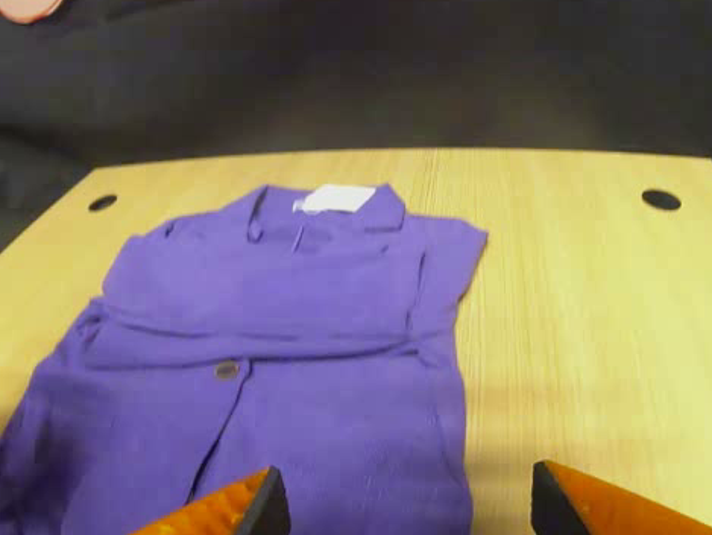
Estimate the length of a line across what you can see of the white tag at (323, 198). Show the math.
Real size ≈ 9.5 cm
Opposite edges: (297, 200), (370, 197)
Size in pixels = sqrt((370 - 297)^2 + (200 - 197)^2) = 73 px
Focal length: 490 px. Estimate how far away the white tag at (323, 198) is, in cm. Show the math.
Depth = focal length * real size / size in pixels = 490 * 9.5 / 73 = 63.8 cm
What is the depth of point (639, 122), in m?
0.612
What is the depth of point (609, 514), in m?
0.104
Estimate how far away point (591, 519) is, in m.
0.103
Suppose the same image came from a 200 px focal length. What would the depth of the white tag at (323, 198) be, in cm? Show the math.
Depth = focal length * real size / size in pixels = 200 * 9.5 / 73 = 26.0 cm
